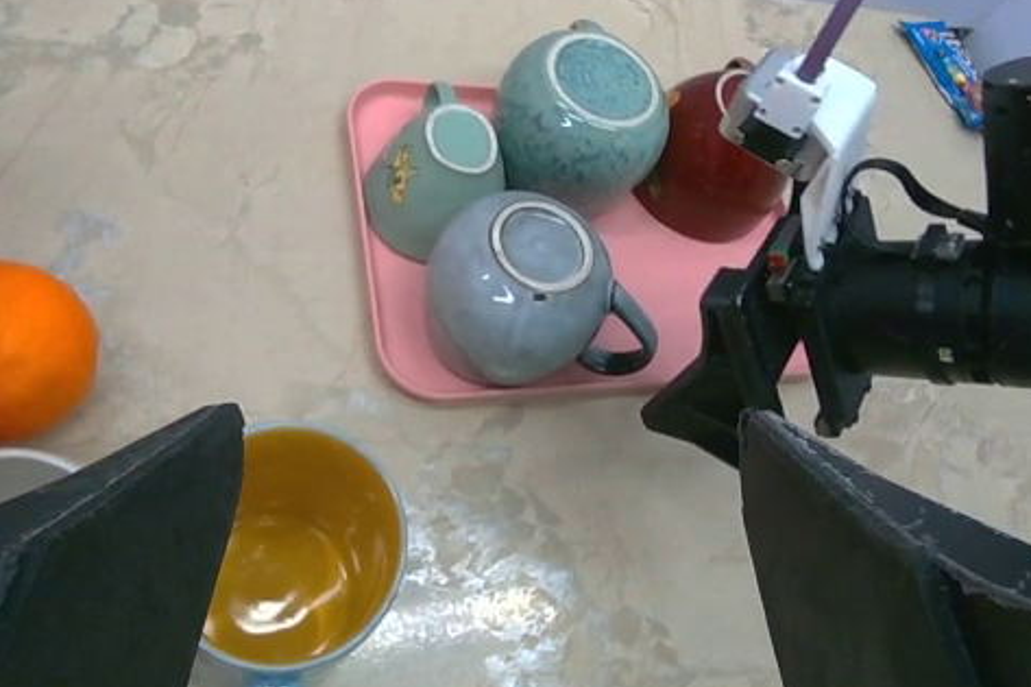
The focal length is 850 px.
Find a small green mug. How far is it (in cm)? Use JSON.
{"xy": [441, 164], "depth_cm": 46.0}
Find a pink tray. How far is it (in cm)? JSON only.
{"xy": [663, 267], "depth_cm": 55.7}
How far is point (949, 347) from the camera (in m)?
0.31
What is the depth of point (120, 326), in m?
0.42
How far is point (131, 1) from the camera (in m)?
0.52
